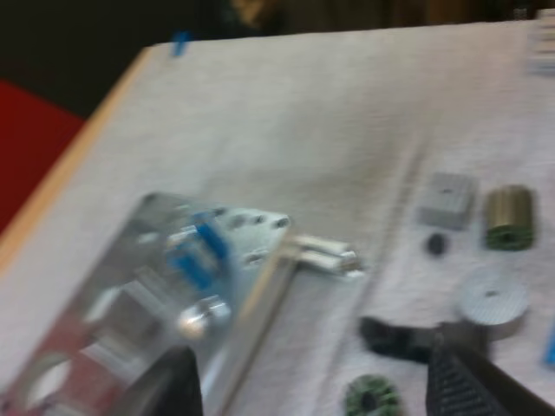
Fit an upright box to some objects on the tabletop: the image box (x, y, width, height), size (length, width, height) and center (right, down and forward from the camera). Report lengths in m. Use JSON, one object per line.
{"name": "black plastic part", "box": [359, 317, 130, 46], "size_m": [0.088, 0.022, 0.032], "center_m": [0.106, 0.099, 0.384]}
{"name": "silver metal plate", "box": [457, 269, 72, 71], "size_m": [0.048, 0.045, 0.022], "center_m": [0.159, 0.071, 0.389]}
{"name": "brass cylinder", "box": [486, 185, 48, 65], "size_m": [0.040, 0.033, 0.034], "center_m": [0.185, 0.011, 0.420]}
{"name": "blue plastic part", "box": [173, 244, 40, 47], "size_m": [0.015, 0.010, 0.097], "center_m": [-0.056, 0.067, 0.443]}
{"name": "blue plastic part", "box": [194, 214, 35, 47], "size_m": [0.014, 0.010, 0.099], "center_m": [-0.043, 0.042, 0.456]}
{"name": "gray metal block", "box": [418, 172, 58, 58], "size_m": [0.042, 0.041, 0.026], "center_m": [0.148, -0.004, 0.454]}

